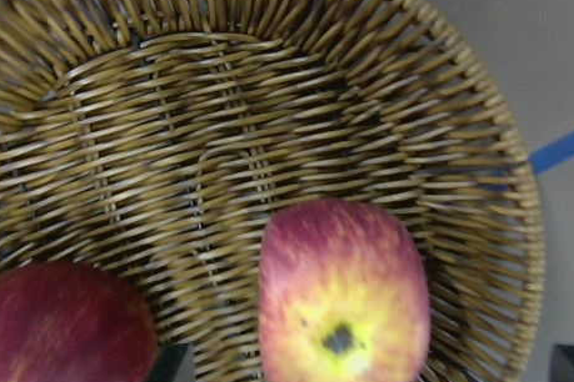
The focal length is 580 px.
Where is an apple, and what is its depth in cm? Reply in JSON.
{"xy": [345, 301], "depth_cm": 16.1}
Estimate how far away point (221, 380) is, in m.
0.24
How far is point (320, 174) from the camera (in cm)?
22.2
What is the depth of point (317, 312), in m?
0.16
